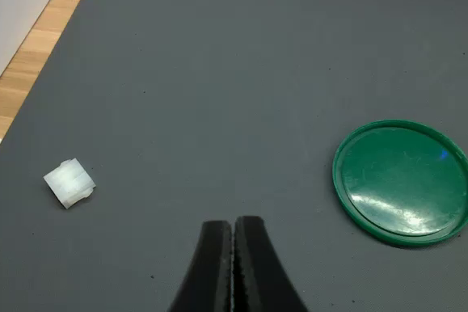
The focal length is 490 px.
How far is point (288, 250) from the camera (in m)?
0.30
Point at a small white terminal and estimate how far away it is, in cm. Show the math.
Pixel: (70, 182)
Endpoints: (54, 194), (85, 172)
Apparent size = sqrt((85 - 54)**2 + (194 - 172)**2) = 38 px
Physical size ~ 2.5 cm
Depth = focal length * physical size / apparent size = 490 * 2.5 / 38 = 32.2 cm
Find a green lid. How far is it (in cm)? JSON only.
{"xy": [402, 180], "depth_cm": 31.5}
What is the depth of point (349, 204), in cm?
30.8
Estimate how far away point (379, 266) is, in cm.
28.8
